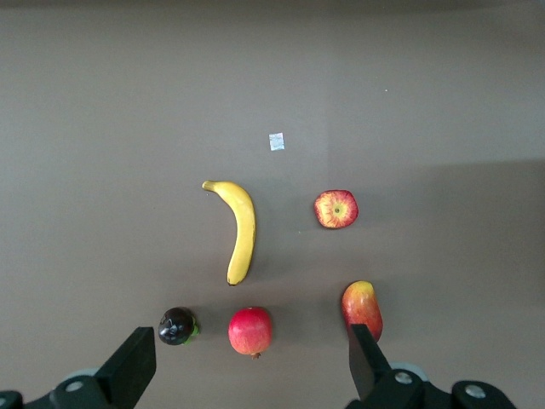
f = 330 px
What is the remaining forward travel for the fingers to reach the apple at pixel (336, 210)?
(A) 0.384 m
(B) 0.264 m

A

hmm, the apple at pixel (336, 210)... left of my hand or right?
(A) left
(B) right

B

